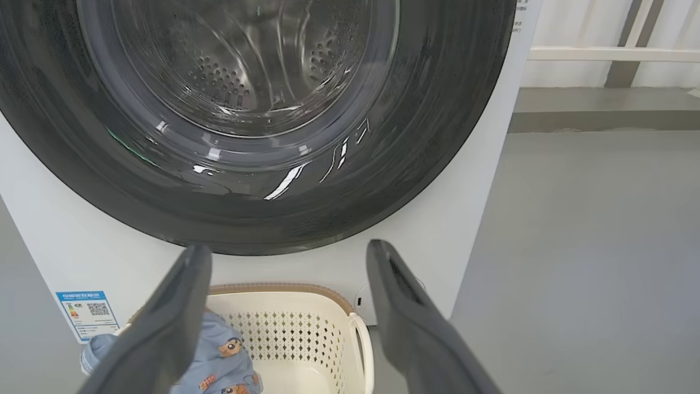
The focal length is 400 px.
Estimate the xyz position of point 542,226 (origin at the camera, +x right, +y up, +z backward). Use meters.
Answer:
(0.397, -0.063, -0.896)

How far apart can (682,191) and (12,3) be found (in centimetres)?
131.2

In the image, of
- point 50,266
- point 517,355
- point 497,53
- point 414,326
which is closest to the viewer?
point 414,326

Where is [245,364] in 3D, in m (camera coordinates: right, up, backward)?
(-0.124, -0.197, -0.464)

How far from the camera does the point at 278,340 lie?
22.11 inches

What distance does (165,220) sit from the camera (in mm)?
412

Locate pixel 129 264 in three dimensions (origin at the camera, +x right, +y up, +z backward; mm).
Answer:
(-277, -87, -473)

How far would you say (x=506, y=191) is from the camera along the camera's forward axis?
3.306ft

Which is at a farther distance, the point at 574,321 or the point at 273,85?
the point at 574,321

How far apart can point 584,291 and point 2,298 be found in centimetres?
100.1

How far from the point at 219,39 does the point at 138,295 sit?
0.35 metres

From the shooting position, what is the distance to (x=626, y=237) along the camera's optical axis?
878 millimetres

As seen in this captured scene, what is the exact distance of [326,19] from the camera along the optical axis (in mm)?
399

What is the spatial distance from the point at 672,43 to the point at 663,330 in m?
1.03

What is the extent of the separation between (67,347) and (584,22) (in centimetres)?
152.7

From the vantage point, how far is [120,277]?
48.2cm

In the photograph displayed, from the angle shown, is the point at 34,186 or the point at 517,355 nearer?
the point at 34,186

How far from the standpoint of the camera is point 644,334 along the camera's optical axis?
67.0 centimetres

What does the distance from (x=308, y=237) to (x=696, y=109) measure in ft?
4.60

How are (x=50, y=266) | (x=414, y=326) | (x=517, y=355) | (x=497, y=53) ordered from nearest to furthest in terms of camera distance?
1. (x=414, y=326)
2. (x=497, y=53)
3. (x=50, y=266)
4. (x=517, y=355)

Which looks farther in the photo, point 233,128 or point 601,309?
point 601,309

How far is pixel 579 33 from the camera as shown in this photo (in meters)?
1.30

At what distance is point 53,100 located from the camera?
0.34 metres
